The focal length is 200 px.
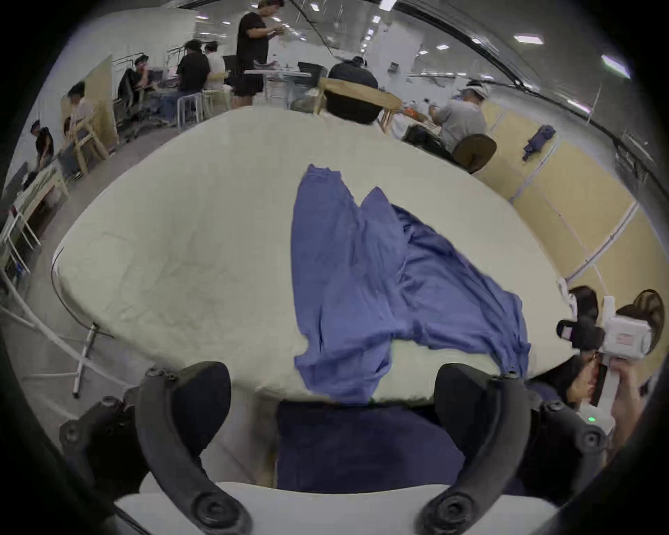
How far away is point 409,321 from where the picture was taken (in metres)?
0.243

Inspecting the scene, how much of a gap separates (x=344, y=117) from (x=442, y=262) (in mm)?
1273

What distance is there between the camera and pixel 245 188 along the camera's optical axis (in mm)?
349

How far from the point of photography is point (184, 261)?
0.767 feet

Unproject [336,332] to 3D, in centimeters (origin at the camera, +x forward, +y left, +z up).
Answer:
(21.8, -0.2, -7.2)

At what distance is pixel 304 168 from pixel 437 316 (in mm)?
427

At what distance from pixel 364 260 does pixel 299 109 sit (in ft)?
6.528

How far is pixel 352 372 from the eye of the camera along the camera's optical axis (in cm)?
20.3

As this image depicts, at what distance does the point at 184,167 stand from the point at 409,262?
0.551 m

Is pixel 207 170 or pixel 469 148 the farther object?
pixel 469 148

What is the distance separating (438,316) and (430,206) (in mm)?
347

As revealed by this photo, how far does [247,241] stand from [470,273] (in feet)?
1.412

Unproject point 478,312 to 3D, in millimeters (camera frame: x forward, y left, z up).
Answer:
(306, -273, -83)

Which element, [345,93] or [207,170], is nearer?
[207,170]

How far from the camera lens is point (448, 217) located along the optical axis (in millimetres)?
486

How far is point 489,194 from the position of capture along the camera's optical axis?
0.898 metres

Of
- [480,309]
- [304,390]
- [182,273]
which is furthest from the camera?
[480,309]

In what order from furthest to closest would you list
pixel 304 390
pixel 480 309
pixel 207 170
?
pixel 207 170 > pixel 480 309 > pixel 304 390

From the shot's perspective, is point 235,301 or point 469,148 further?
point 469,148

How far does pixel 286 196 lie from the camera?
36.0 centimetres

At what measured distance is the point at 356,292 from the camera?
0.837 ft

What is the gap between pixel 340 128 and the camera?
74.5 cm

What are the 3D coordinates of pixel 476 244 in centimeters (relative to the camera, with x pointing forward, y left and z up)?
(45.1, -38.7, 6.5)
